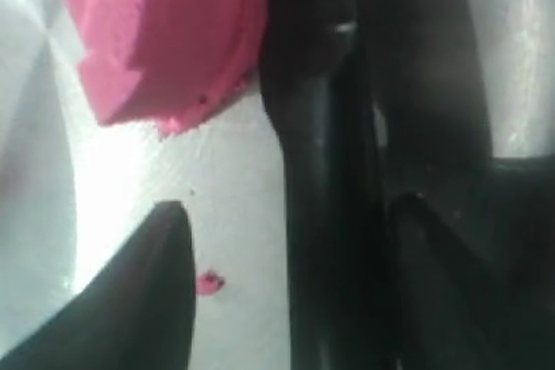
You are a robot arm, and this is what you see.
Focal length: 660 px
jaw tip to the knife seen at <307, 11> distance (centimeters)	5
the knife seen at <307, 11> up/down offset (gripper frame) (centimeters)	up: 5
